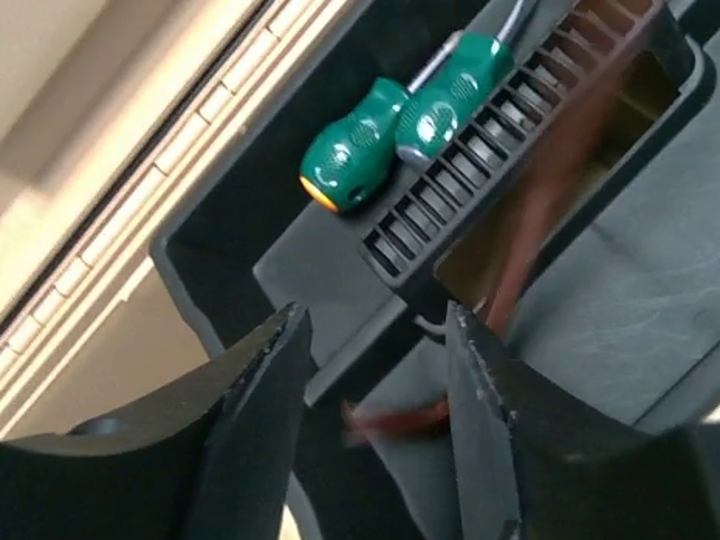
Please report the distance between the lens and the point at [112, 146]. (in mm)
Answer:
287mm.
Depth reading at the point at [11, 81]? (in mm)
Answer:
249mm.
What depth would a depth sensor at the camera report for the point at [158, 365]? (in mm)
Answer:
347mm.
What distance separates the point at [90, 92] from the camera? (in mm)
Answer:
284mm.
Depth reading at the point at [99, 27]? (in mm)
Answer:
262mm.
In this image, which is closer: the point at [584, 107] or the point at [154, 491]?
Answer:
The point at [154, 491].
